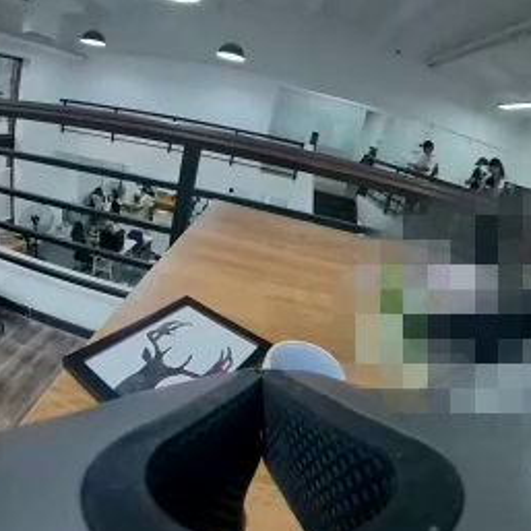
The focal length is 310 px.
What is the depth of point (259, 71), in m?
5.985
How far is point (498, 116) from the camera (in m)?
5.656
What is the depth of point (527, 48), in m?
3.663
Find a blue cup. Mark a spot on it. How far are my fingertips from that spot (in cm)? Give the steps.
Where the fingertips would meet: at (277, 368), depth: about 11.0 cm
Blue cup: at (302, 362), depth: about 29.6 cm
Ahead = object depth - fingertip depth = 29.6 - 11.0 = 18.6 cm
Right of the fingertips: about 3.8 cm
Down from the fingertips: about 8.5 cm
Distance = sqrt(ahead^2 + right^2 + down^2) = sqrt(18.6^2 + 3.8^2 + 8.5^2) = 20.8 cm
